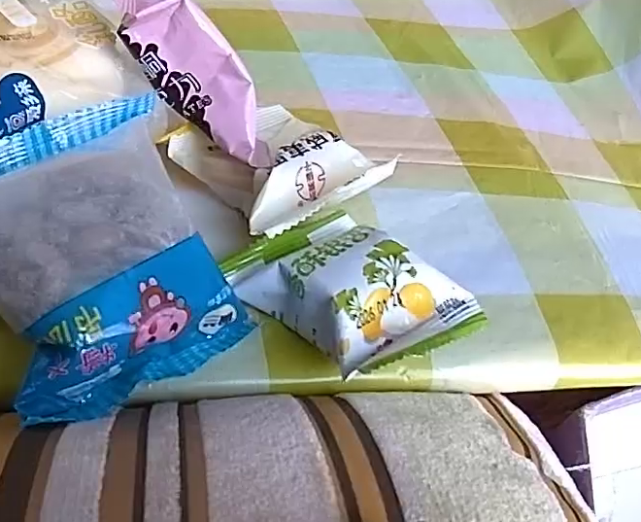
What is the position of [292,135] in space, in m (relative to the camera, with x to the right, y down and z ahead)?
(-0.008, -0.043, 0.203)

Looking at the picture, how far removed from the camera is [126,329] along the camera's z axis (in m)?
0.142

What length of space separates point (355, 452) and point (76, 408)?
0.232ft

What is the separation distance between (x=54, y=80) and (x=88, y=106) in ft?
0.050

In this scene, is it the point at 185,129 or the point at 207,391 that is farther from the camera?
the point at 185,129

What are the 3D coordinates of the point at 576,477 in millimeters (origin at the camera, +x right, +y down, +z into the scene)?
(105, 76, 210)

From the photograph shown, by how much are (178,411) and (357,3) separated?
323mm

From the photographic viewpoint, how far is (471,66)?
35.2 cm

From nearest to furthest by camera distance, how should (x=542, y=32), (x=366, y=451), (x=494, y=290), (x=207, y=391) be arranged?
1. (x=366, y=451)
2. (x=207, y=391)
3. (x=494, y=290)
4. (x=542, y=32)

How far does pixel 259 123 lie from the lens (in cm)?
20.7

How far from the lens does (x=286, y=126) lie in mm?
207

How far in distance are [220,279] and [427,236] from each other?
0.100 metres

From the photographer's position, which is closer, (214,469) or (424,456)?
(214,469)

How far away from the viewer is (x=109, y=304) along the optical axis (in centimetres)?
14.0

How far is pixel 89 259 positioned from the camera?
0.468ft

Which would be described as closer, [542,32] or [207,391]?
[207,391]

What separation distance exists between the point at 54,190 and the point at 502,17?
0.368 meters

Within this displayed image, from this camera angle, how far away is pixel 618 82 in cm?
36.0

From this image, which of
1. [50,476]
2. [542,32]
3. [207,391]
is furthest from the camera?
[542,32]

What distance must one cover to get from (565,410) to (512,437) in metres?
0.069

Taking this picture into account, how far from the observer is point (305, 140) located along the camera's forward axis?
0.661 feet

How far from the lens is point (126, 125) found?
6.69 inches

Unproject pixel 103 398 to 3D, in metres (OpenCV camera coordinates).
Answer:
(-0.055, 0.035, 0.142)
